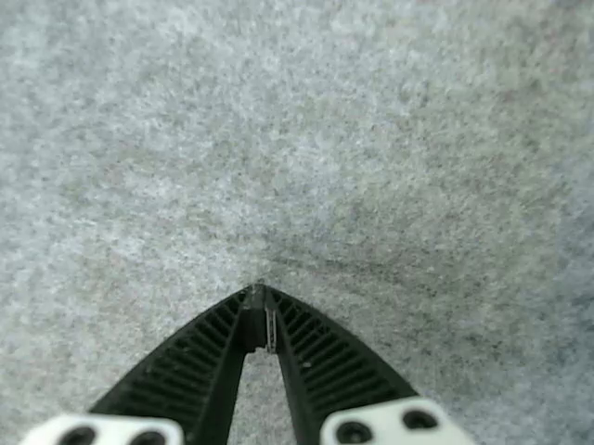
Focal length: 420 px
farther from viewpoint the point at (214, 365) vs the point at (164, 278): the point at (164, 278)
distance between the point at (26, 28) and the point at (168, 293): 8.0 centimetres
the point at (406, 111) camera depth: 10.8 centimetres
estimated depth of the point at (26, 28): 11.0 centimetres
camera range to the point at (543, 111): 10.6 centimetres
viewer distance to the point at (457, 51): 10.5 centimetres
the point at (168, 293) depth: 12.2 centimetres
